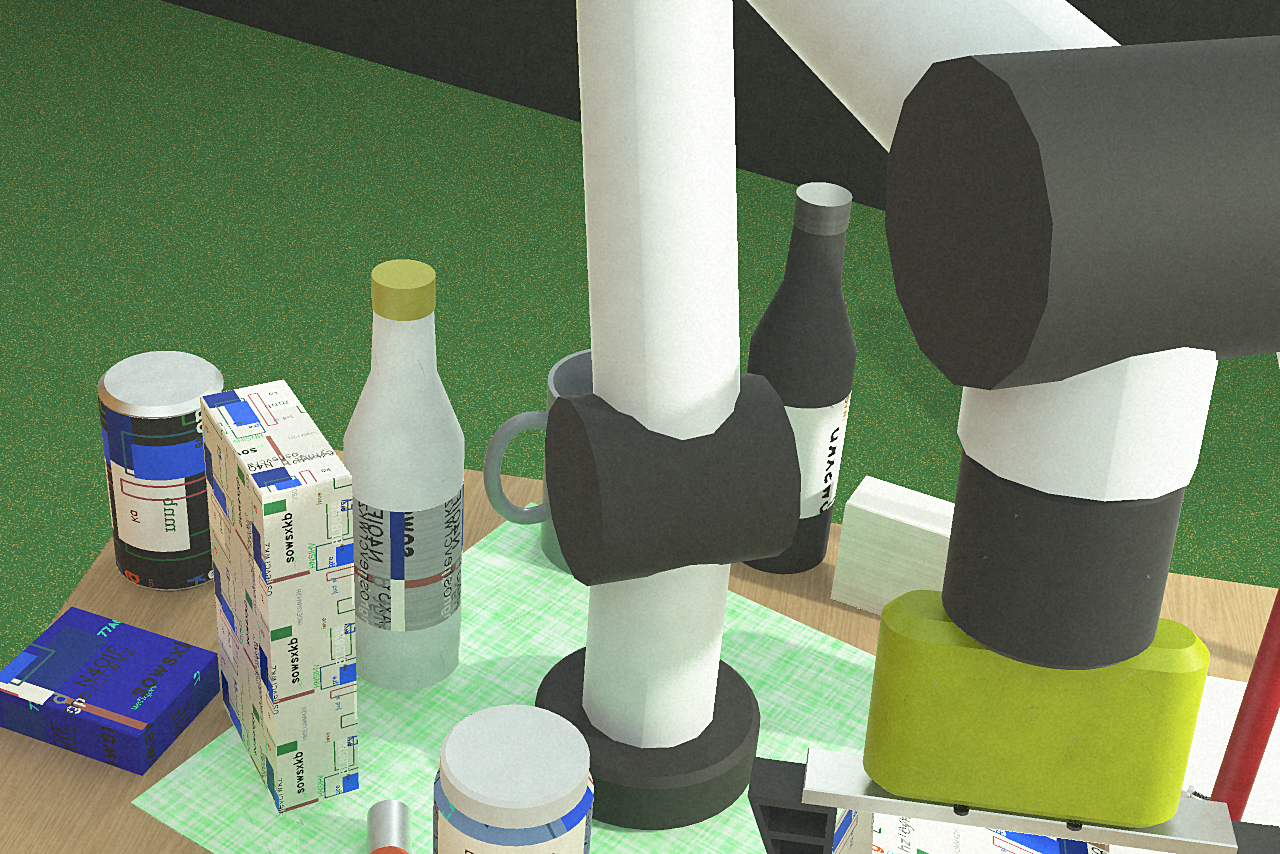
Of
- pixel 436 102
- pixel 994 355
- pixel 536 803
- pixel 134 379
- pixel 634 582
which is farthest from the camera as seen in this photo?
pixel 436 102

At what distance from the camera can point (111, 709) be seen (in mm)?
871

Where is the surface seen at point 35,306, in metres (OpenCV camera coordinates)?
(-1.035, -0.206, 3.045)

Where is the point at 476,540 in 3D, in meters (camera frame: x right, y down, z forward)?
(-0.097, 0.067, 1.054)

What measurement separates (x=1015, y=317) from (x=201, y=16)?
4.110 metres

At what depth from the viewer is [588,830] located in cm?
73.3

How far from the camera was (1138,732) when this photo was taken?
0.520 meters

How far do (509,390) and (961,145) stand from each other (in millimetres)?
2483

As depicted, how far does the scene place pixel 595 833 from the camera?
33.80 inches

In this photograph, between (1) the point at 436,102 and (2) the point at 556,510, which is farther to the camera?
(1) the point at 436,102

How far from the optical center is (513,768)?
713 mm

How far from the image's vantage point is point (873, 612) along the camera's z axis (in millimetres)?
1019

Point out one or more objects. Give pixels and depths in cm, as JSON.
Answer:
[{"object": "jar", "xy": [513, 785], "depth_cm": 70.5}, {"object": "bottle", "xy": [810, 363], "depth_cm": 97.1}]

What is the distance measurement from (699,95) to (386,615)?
32.7 centimetres

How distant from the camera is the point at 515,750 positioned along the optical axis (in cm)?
72.2

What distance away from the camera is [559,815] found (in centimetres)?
70.9

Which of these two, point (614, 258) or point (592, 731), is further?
point (592, 731)

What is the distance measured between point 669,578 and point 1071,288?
0.404m
